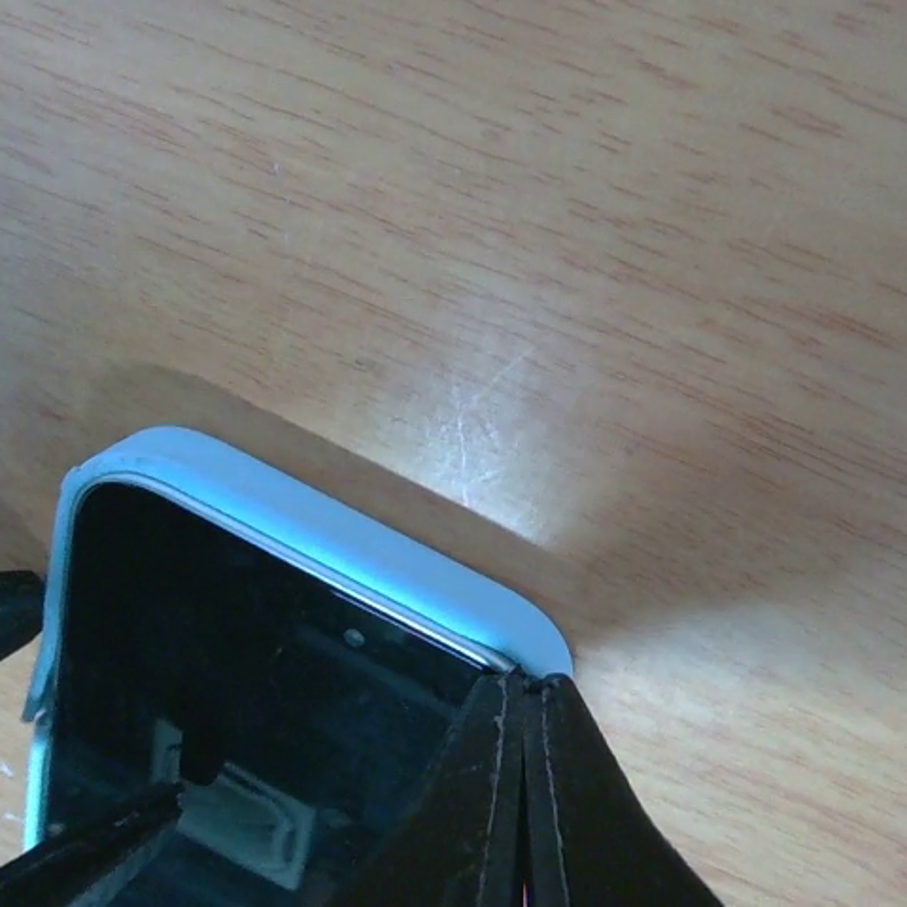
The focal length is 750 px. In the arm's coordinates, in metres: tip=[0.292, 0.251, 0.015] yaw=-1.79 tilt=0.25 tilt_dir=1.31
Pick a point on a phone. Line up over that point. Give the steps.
Phone: at (256, 647)
Going straight down, the gripper lands at: (538, 666)
Error right in the picture ≈ -0.037 m
Error up in the picture ≈ 0.002 m
Picture right, in the arm's axes = (cos(yaw), sin(yaw)) = (cos(-1.79), sin(-1.79)) = (-0.217, -0.976)
Picture up, in the arm's axes = (-sin(yaw), cos(yaw)) = (0.976, -0.217)
Move = error right · picture right + error up · picture up = -0.037 · (-0.217, -0.976) + 0.002 · (0.976, -0.217) = (0.010, 0.036) m
Goal = tip + move = (0.292, 0.251) + (0.010, 0.036) = (0.302, 0.287) m
Distance to move = √(0.010² + 0.036²) = 0.037 m
Lined up before moving (within 0.02 m)? 0.037 ≥ 0.02, so no
